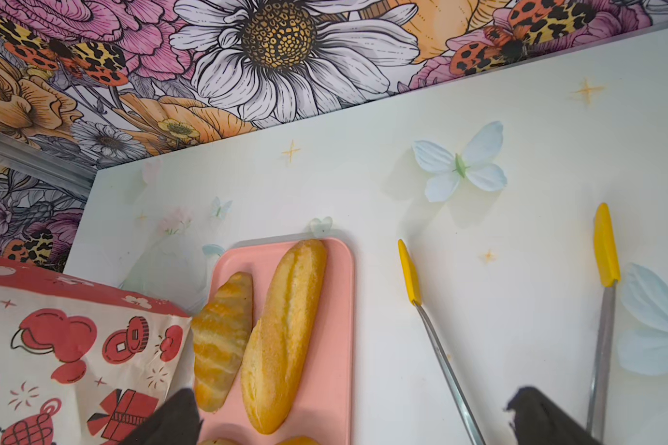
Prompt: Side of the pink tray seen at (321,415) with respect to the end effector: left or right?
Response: left

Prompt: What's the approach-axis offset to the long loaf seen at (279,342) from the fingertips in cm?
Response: 18.9

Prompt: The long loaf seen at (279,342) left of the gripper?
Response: Yes.

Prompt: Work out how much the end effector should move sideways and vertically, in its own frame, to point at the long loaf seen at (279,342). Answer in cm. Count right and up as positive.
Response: -8.4, -18.0

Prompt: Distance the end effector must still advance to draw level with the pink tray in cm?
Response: 15.8

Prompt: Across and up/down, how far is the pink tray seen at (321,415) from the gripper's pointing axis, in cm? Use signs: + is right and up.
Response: -3.9, -24.6

